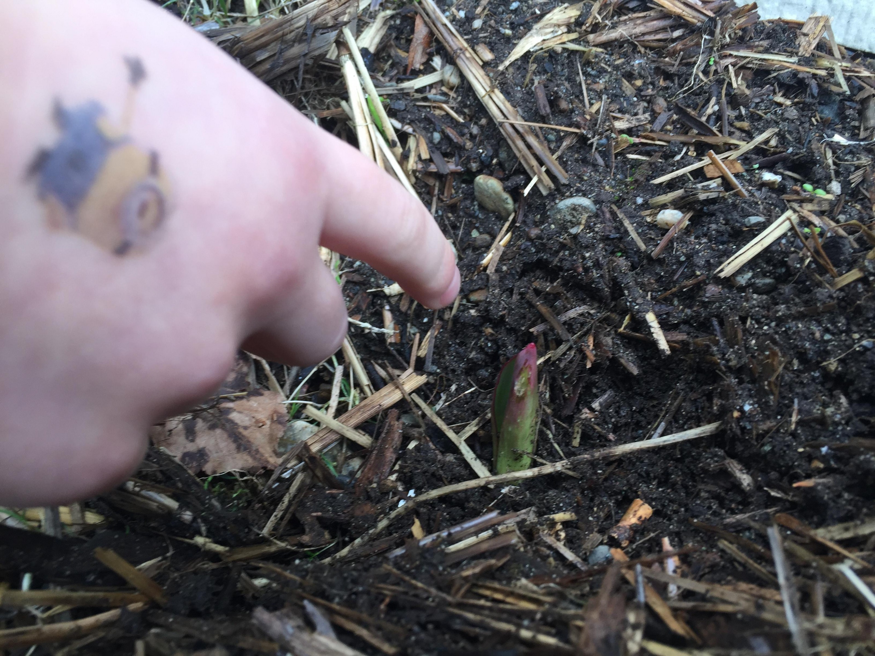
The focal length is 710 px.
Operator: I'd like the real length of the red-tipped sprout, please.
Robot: approximately 4 cm
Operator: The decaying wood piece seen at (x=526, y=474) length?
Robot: approximately 14 cm
